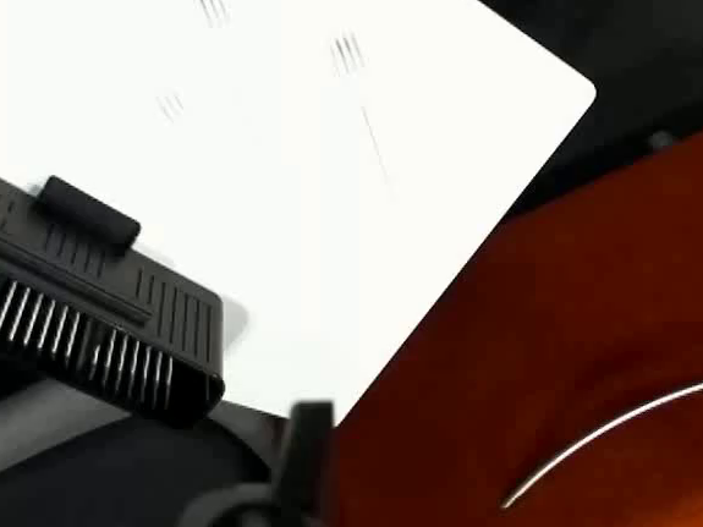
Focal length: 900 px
Q1. Give an estimate of the distance between the fainter fork at (x=215, y=9) and the point at (x=635, y=232). I need it in meters. A rough figure will do. Digits only.
A1. 0.69

Q2. Which one is closer to the lens, the point at (x=558, y=481) or the point at (x=220, y=318), in this image?
A2. point at (x=220, y=318)

Q3. Report the point-to-point distance between the point at (x=220, y=318) and the point at (x=111, y=380). I need it in meters. A rough figure will do. Digits only.
A3. 0.11

Q4. Which sits in front relative to the camera, the fainter fork at (x=215, y=9) or the point at (x=428, y=431)?
A4. fainter fork at (x=215, y=9)

Q5. Where along the depth axis is the point at (x=693, y=283), counting from the camera in meters? A rough figure will do. Digits only.
A5. 1.02

Q6. From this vantage point, how far off is the point at (x=111, y=380) in meters? A rough figure will do. Digits only.
A6. 0.65

Q7. From the point at (x=693, y=283), how far is the point at (x=558, y=481) in meters? A rough figure will do. Digits only.
A7. 0.30

